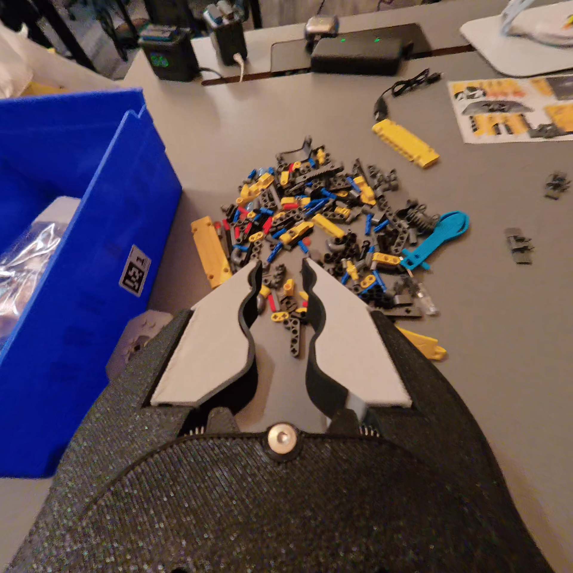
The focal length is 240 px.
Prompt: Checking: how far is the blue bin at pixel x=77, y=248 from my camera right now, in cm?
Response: 15.6 cm

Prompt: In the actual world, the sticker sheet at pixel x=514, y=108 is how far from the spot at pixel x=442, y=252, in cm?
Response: 24.2 cm

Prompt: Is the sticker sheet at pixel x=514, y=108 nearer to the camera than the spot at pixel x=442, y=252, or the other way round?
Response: the spot at pixel x=442, y=252

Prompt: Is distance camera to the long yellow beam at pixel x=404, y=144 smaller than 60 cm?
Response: yes

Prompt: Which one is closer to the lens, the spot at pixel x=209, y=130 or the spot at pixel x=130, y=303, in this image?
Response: the spot at pixel x=130, y=303

